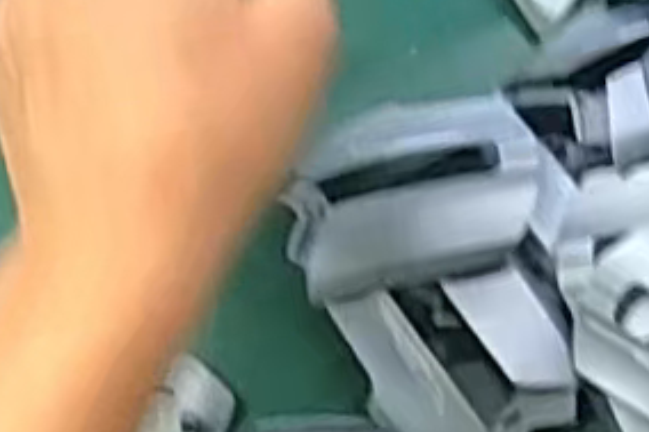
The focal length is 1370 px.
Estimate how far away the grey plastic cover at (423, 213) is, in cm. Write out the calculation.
Endpoints: (289, 251), (571, 186)
Actual size ≈ 8.9 cm
Apparent size = sqrt((571 - 289)^2 + (251 - 186)^2) = 289 px
Depth = focal length * actual size / apparent size = 1370 * 8.9 / 289 = 42.2 cm
